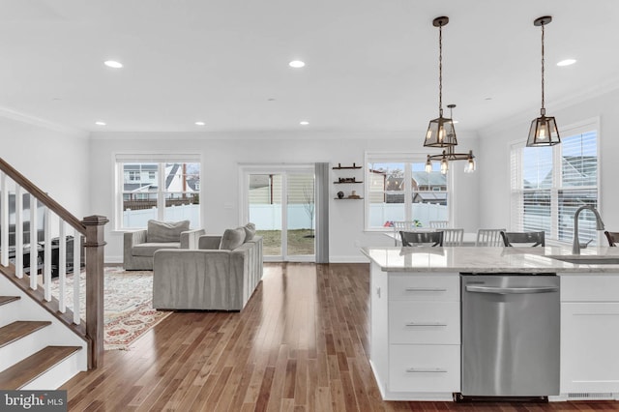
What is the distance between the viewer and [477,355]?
222cm

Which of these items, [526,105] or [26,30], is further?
[526,105]

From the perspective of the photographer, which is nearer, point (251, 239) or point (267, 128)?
point (251, 239)

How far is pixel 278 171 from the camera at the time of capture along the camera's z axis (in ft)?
24.8

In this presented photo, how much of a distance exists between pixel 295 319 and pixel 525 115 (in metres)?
4.87

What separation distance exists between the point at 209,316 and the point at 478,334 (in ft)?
9.36

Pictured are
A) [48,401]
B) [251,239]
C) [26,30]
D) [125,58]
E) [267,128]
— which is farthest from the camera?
[267,128]

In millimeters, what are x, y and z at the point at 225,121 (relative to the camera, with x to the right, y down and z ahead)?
(-1483, -1500, 6379)

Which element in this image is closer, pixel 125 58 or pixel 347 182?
pixel 125 58

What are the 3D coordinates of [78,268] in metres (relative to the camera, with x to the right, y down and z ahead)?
(-1.85, 0.50, 2.89)

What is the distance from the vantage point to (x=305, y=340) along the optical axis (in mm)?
3316

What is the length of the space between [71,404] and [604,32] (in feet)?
15.8

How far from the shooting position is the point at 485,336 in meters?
2.21

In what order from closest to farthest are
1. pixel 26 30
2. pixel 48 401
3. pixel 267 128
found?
pixel 48 401 → pixel 26 30 → pixel 267 128

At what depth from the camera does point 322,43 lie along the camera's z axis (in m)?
3.20

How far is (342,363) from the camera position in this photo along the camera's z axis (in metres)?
2.85

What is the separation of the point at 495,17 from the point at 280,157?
5.09 meters

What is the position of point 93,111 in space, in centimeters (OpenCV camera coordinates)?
(-341, -149, 568)

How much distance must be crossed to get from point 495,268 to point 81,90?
5.06 metres

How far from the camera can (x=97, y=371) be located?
269 cm

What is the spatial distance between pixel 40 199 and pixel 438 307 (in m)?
2.87

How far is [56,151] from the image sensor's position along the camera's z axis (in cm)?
649

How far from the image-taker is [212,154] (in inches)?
293
